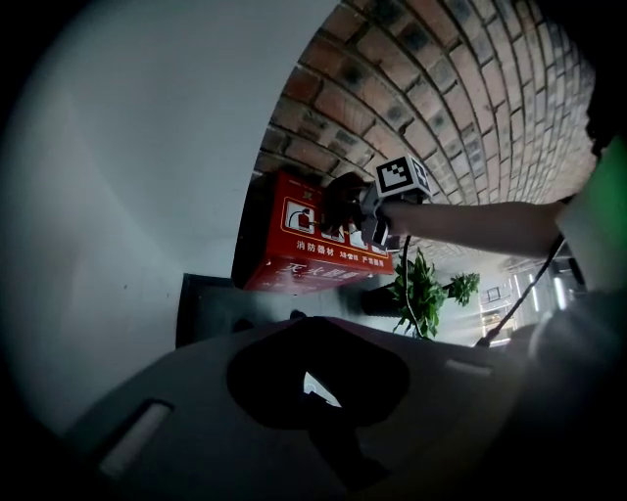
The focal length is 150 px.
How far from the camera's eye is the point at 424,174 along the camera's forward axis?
8.13 inches

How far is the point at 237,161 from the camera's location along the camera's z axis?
123mm

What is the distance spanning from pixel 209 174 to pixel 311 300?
0.884 m

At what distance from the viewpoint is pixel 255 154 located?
0.389ft

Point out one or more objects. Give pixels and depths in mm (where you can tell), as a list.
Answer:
- dark cable [523, 296]
- red fire extinguisher box [316, 247]: 288 mm
- green potted plant [416, 289]: 716 mm
- white wall [147, 195]

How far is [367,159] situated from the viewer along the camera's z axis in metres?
0.310

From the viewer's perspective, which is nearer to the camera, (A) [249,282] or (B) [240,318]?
(A) [249,282]

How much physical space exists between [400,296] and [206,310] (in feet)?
3.277

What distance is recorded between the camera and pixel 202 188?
0.471 ft

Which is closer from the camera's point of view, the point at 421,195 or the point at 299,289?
the point at 421,195

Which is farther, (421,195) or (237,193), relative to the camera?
(421,195)

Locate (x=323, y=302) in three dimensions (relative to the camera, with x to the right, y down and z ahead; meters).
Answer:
(0.076, 0.363, 0.944)

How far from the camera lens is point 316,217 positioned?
31.5 cm

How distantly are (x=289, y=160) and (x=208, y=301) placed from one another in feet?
2.379

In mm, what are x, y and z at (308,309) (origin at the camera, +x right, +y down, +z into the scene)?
(-26, 381, 873)

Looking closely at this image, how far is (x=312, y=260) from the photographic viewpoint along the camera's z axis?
276 millimetres

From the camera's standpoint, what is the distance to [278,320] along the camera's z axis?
763mm

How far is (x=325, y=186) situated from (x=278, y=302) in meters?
0.672
